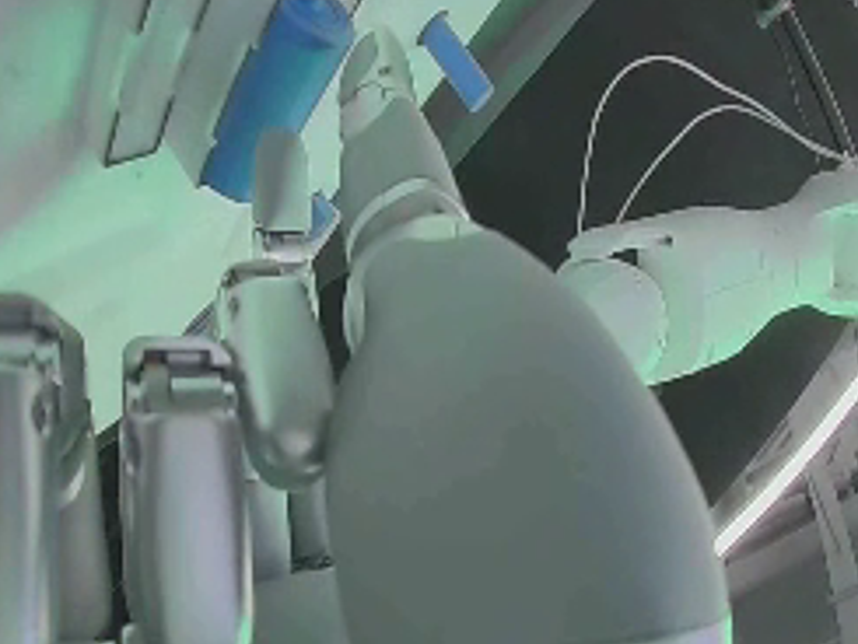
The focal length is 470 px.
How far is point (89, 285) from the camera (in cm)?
17.8
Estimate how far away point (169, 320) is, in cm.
28.3
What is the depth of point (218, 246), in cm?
25.8
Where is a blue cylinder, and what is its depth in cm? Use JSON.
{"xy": [309, 33], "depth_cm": 12.1}
